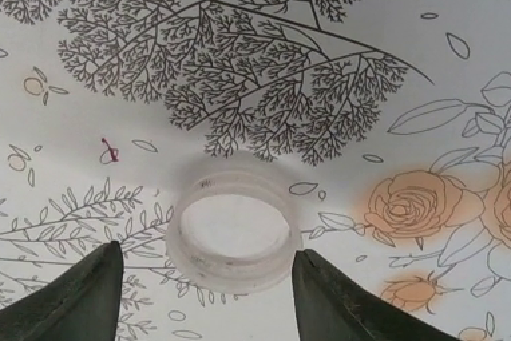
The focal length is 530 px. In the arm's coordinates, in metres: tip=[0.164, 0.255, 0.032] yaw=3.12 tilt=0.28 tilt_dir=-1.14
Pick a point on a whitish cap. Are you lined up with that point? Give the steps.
Whitish cap: at (233, 221)
Where the gripper would land: (216, 207)
Error right in the image ≈ 0.006 m
Error up in the image ≈ -0.005 m
Image right, in the arm's axes = (cos(yaw), sin(yaw)) = (cos(3.12), sin(3.12)) = (-1.000, 0.022)
Image up, in the arm's axes = (-sin(yaw), cos(yaw)) = (-0.022, -1.000)
Move = error right × image right + error up × image up = 0.006 × (-1.000, 0.022) + (-0.005) × (-0.022, -1.000) = (-0.006, 0.005) m
New position = tip + move = (0.164, 0.255) + (-0.006, 0.005) = (0.158, 0.260) m
Length of the move = √((-0.006)² + 0.005²) = 0.008 m
Lined up (within 0.02 m)? 0.008 < 0.02, so yes
